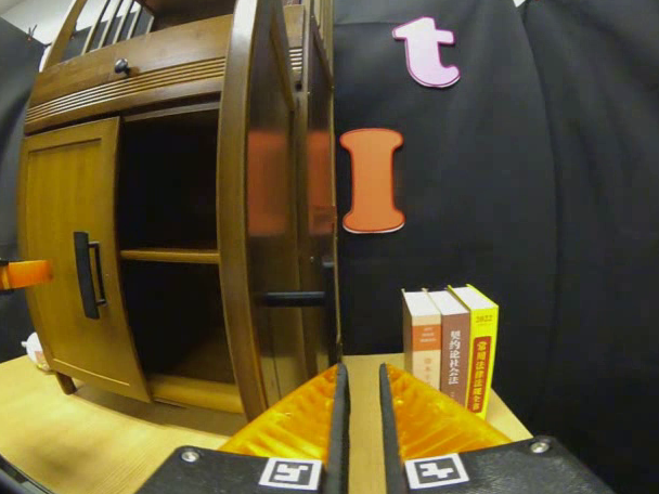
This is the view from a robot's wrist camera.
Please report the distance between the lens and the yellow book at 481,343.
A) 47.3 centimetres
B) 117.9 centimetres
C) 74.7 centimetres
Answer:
A)
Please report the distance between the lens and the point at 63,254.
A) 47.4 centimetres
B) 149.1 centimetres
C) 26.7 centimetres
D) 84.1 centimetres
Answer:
A)
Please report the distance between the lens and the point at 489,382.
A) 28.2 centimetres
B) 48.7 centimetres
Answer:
B)
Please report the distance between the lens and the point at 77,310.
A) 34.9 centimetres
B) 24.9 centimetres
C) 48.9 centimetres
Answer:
C)
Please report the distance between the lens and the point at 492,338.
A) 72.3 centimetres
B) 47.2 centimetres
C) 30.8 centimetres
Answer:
B)
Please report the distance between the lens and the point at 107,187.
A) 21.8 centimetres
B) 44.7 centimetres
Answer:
B)
